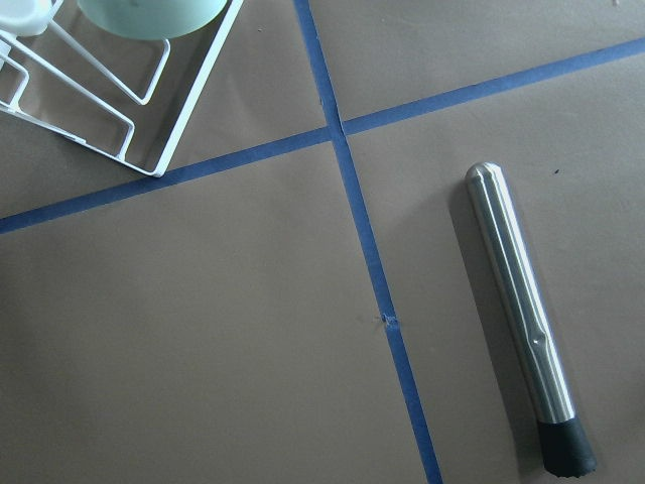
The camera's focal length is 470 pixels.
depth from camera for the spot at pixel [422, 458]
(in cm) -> It's roughly 31.9 centimeters from the lens.
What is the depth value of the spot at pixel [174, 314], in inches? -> Depth: 12.4 inches.
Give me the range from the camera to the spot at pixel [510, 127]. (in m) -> About 0.317 meters from the camera.
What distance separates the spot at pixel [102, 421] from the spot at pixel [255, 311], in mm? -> Straight line: 128 millimeters.
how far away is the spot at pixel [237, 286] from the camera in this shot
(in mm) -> Looks like 316 millimeters.
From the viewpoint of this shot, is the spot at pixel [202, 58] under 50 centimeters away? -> Yes
